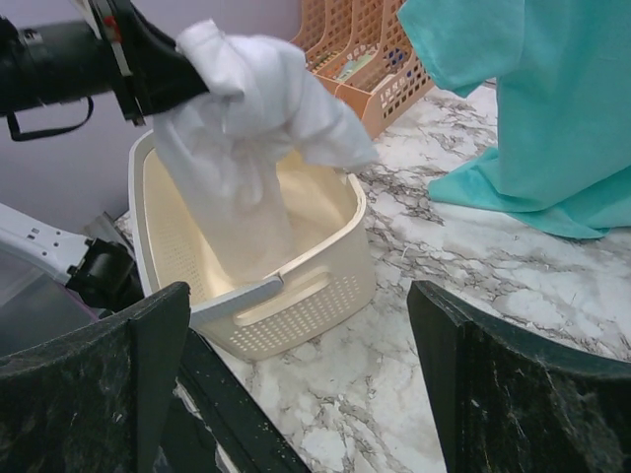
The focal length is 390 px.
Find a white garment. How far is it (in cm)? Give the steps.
Position in the image: (222, 142)
Endpoints: (174, 183), (326, 92)
Apparent span = sqrt((326 - 174)^2 + (183 - 92)^2) = 177 px
Real span: about 17.8 cm
Depth = focal length * real span / apparent span = 390 * 17.8 / 177 = 39.2 cm
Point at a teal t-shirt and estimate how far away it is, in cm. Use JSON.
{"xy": [557, 54], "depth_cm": 38.7}
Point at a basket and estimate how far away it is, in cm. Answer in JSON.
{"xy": [329, 280], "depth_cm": 44.5}
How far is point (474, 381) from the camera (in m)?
0.091
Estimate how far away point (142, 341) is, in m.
0.105
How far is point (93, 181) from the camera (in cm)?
79.2
